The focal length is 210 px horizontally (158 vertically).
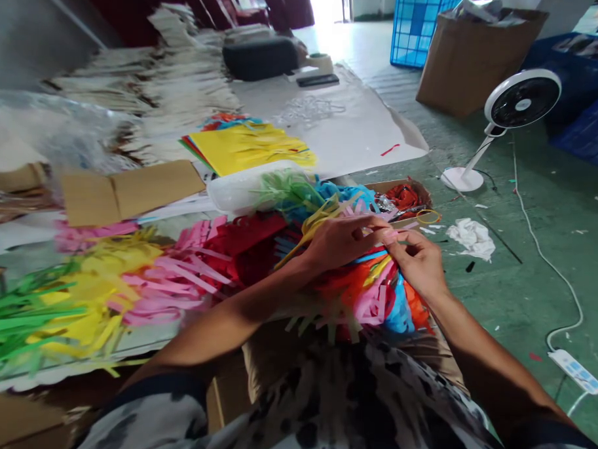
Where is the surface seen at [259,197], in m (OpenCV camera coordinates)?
(-0.071, -0.069, 0.442)

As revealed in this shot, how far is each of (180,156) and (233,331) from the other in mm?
548

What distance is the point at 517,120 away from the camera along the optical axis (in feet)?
2.425

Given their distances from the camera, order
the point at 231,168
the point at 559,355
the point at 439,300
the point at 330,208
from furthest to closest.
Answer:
the point at 559,355 > the point at 231,168 > the point at 330,208 > the point at 439,300

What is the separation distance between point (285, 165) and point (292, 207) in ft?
0.509

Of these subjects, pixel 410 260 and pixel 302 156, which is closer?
pixel 410 260

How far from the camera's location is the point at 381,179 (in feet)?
4.693

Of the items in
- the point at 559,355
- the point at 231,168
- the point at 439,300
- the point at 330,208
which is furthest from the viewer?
the point at 559,355

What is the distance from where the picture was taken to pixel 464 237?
304mm

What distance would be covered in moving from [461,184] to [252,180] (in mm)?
1464

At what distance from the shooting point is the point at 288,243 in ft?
1.308

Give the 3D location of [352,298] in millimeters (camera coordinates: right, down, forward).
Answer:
(77, 142, 285)

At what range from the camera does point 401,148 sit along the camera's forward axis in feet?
1.635

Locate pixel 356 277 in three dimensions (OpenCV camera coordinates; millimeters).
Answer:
(87, 108, 298)

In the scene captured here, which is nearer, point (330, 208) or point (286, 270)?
point (286, 270)

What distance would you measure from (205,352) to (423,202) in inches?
44.20

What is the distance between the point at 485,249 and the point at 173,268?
53.3cm

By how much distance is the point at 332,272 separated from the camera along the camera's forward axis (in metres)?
0.301

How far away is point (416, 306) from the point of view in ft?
0.929

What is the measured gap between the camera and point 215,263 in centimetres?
41.0

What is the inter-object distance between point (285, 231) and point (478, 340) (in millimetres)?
365

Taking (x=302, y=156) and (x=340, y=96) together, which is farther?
(x=340, y=96)

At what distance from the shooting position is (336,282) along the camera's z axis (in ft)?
0.979
